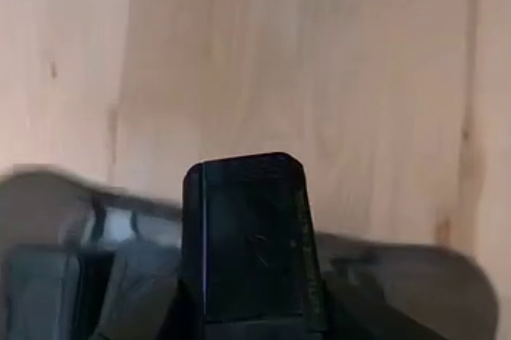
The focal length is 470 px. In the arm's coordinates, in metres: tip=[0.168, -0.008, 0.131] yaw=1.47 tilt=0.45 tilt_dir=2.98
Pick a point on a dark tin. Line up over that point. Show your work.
Dark tin: pixel (245, 238)
Going straight down, the gripper lands at: (245, 302)
Offset right in the image ~ -0.001 m
Offset up in the image ~ 0.015 m
Image right, in the arm's axes = (cos(yaw), sin(yaw)) = (cos(1.47), sin(1.47)) = (0.101, 0.995)
Image up, in the arm's axes = (-sin(yaw), cos(yaw)) = (-0.995, 0.101)
Move = offset right * image right + offset up * image up = -0.001 * (0.101, 0.995) + 0.015 * (-0.995, 0.101) = (-0.015, 0.001) m
Goal = tip + move = (0.168, -0.008) + (-0.015, 0.001) = (0.153, -0.007) m
Length of the move = sqrt((-0.015)**2 + 0.001**2) = 0.015 m
Already lined up (within 0.02 m)? 0.015 < 0.02, so yes
